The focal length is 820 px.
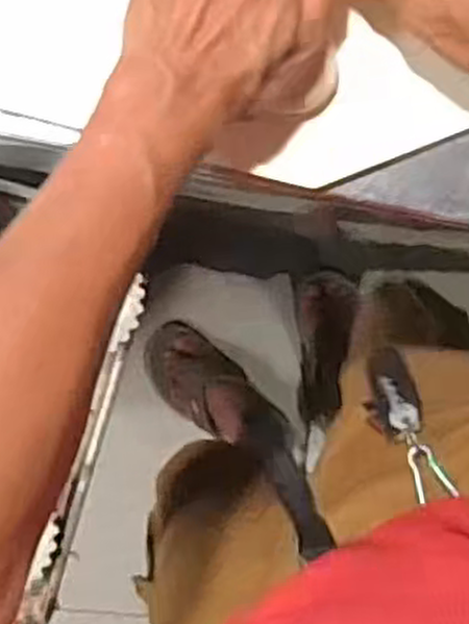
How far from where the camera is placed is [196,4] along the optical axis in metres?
0.366

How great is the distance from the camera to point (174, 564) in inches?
28.31

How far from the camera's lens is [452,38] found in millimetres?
381

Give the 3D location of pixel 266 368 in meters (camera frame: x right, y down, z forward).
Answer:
(0.050, 0.081, 1.264)

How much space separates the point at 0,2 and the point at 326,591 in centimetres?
34.6

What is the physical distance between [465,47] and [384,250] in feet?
2.885

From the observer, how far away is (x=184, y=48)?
14.24 inches

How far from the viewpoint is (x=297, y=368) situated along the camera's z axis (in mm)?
1268

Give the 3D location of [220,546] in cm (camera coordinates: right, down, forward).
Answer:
(-1.0, 18.6, 69.4)

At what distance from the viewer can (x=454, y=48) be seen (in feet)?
1.259

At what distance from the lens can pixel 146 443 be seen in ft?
4.093

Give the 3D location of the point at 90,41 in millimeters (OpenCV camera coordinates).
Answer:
(-77, -146, 428)

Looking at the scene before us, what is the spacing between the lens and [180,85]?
359mm

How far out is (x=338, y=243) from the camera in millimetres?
1251
